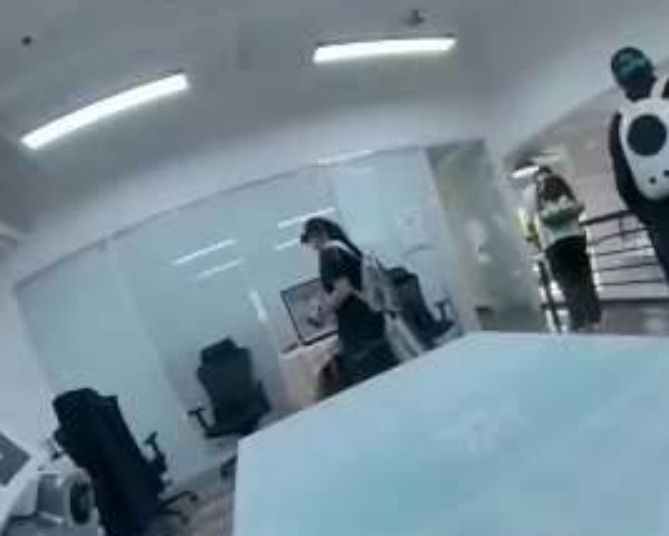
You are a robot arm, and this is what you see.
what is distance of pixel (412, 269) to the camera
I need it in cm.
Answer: Depth: 368.2 centimetres.
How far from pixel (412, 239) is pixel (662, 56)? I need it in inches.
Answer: That's roughly 105.0 inches.
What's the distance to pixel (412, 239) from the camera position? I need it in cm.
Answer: About 372.6 centimetres from the camera.
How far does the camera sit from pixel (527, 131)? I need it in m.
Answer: About 3.548 metres.
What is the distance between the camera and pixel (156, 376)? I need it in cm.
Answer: Pixel (156, 376) sits about 336.8 centimetres away.
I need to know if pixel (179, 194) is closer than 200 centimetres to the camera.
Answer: No.
